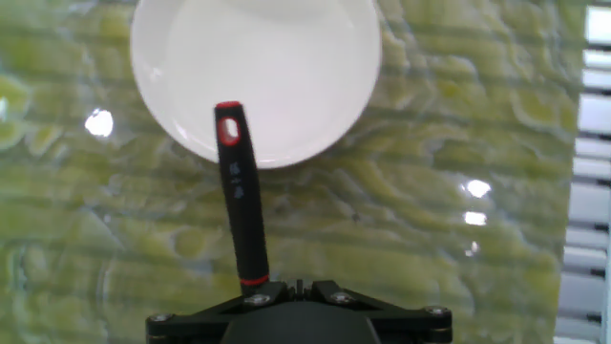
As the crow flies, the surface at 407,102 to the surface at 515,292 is 19.6 centimetres.
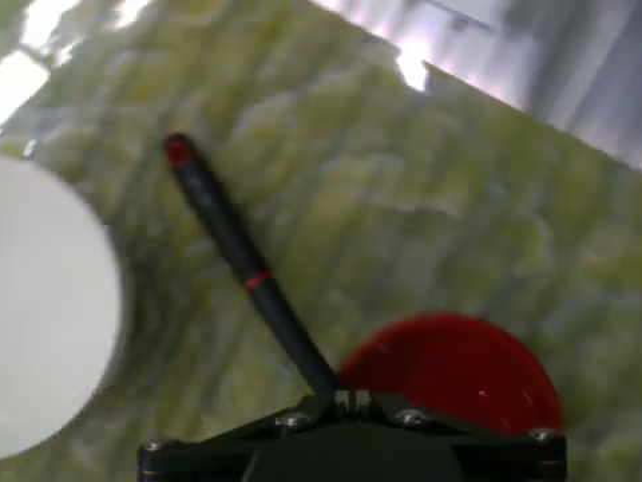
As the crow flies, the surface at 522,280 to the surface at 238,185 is 24.0 centimetres.
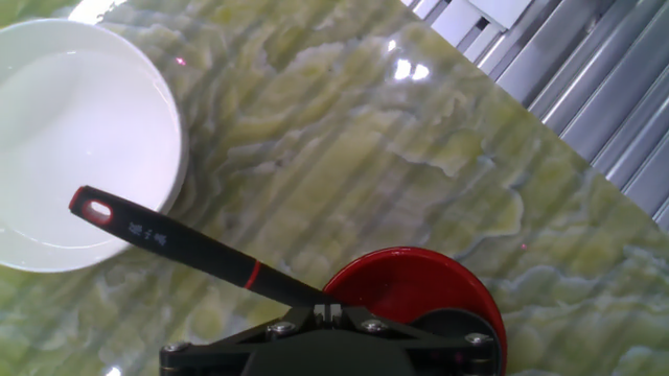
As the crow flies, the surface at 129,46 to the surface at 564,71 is 37.8 centimetres.
